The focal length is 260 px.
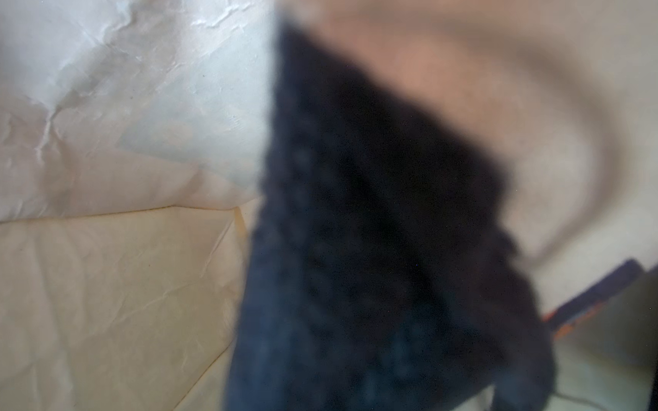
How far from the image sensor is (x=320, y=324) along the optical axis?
0.080 m

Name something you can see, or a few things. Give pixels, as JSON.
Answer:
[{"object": "blurred navy strap handle", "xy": [370, 252]}]

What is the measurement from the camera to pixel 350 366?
0.299ft

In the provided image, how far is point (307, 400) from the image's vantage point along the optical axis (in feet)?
0.212

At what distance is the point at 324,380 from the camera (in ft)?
0.247

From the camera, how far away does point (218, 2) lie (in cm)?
10.8

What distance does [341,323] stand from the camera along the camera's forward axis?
0.313 feet

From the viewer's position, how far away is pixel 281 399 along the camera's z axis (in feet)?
0.278
